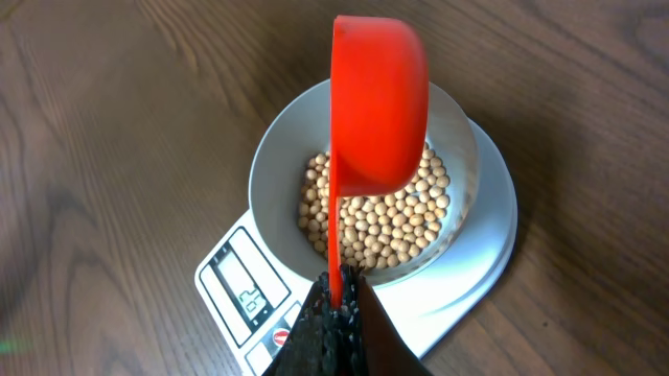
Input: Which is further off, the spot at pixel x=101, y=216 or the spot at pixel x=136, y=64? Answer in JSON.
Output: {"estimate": "spot at pixel x=136, y=64"}
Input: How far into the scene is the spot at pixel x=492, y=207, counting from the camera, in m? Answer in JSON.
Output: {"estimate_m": 0.186}
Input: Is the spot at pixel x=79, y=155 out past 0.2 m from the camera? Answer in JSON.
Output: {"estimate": true}
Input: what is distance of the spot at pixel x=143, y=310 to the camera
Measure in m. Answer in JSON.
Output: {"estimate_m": 0.288}
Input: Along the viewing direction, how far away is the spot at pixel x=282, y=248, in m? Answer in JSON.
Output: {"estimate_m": 0.179}
